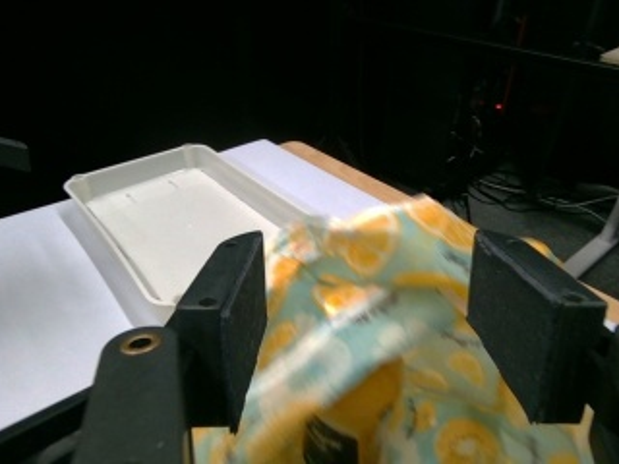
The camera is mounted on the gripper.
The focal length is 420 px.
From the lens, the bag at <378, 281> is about 194mm away.
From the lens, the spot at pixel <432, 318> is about 191mm away.
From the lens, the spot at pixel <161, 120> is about 1112mm away.
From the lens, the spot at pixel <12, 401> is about 358mm away.
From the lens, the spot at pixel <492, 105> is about 1992mm away.
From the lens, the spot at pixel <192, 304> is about 71mm away.
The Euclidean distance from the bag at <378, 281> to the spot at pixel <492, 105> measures 2092mm.
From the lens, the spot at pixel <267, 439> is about 174mm away.
